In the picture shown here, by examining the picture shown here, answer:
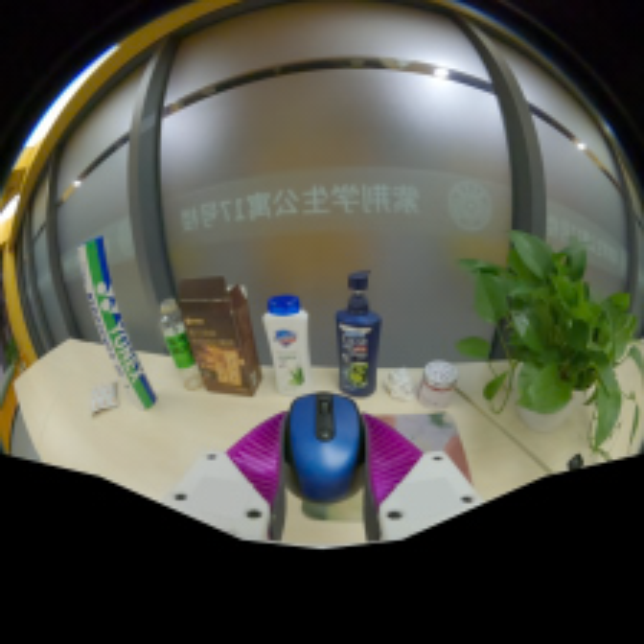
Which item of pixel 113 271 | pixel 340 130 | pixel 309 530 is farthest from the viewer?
pixel 113 271

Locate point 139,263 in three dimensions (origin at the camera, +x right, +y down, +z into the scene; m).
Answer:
(-0.506, -0.161, 0.544)

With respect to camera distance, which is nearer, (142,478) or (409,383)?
(142,478)

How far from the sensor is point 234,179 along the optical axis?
49.6 centimetres

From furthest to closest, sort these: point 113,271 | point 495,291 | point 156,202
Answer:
point 113,271, point 156,202, point 495,291

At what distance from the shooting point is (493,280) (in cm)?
34.7

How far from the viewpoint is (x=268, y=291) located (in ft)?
2.043

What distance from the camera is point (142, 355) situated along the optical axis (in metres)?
0.655

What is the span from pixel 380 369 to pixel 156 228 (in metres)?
0.696

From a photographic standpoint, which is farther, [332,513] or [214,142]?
[214,142]

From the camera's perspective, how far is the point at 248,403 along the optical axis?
479 millimetres

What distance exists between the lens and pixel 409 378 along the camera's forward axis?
480 millimetres

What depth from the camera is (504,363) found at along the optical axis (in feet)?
1.712

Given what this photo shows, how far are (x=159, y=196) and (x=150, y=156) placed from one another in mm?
135

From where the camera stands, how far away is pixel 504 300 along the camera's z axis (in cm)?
32.2

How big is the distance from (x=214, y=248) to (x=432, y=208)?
0.534 meters

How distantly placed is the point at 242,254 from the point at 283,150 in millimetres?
269

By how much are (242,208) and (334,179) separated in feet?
0.730

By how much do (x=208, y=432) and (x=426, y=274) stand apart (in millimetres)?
578

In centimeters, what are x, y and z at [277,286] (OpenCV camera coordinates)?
(-11.1, -8.7, 61.2)

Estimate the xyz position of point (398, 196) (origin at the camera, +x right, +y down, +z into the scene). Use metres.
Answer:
(0.163, -0.267, 0.477)

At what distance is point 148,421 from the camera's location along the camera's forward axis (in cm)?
41.3
